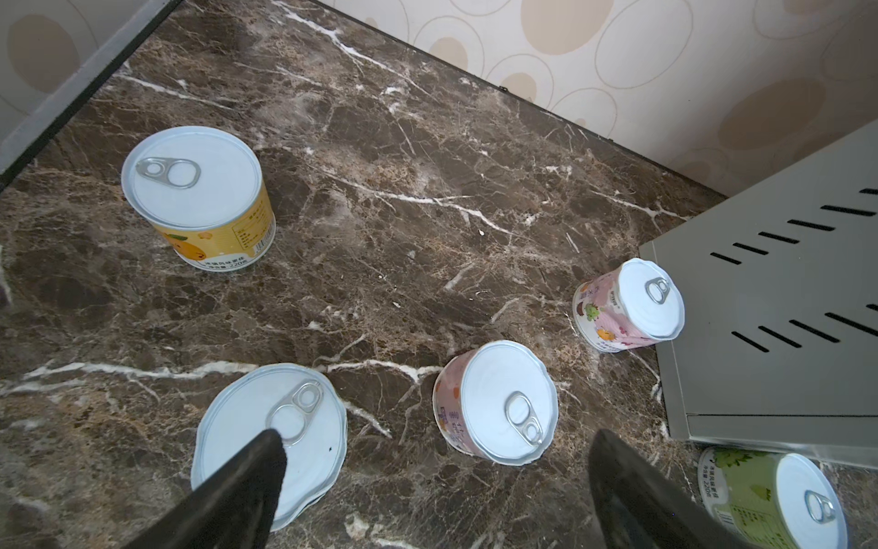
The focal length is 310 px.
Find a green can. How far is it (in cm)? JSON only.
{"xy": [769, 496], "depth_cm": 25.1}
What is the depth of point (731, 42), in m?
0.37
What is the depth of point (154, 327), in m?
0.21
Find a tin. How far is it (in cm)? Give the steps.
Pixel: (285, 397)
Endpoints: (209, 406), (338, 474)
Apparent size = sqrt((338 - 209)^2 + (474 - 406)^2) = 146 px
True size ≈ 7.5 cm
Depth = focal length * true size / apparent size = 310 * 7.5 / 146 = 15.9 cm
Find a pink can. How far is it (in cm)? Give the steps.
Pixel: (629, 313)
Endpoints: (617, 268), (638, 346)
Apparent size = sqrt((638 - 617)^2 + (346 - 268)^2) = 81 px
True size ≈ 7.2 cm
Depth = focal length * true size / apparent size = 310 * 7.2 / 81 = 27.6 cm
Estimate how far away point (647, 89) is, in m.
0.43
